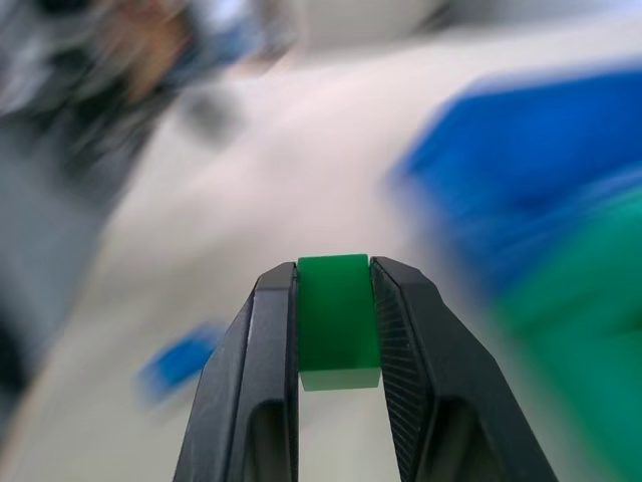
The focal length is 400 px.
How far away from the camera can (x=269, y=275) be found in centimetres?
8.8

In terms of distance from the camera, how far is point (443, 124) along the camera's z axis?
0.222 metres

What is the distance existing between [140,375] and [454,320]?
0.166m

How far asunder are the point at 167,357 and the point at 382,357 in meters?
0.128

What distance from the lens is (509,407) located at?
5.6cm

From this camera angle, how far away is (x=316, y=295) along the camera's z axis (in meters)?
0.094

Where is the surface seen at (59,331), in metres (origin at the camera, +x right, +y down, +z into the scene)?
(-0.142, 0.051, 0.220)

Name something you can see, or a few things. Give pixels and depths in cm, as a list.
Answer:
- green block (336,319): 9.0 cm

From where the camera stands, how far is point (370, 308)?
0.091 meters

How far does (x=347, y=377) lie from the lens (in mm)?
91

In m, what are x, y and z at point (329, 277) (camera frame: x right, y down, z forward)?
(0.004, 0.009, 0.097)

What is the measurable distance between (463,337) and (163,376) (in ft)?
0.491

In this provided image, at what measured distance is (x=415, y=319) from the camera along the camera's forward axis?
68mm

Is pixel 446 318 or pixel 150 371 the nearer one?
pixel 446 318

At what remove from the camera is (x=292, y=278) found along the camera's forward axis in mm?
87

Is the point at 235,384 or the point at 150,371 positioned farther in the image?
the point at 150,371

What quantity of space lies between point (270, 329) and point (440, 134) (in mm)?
191
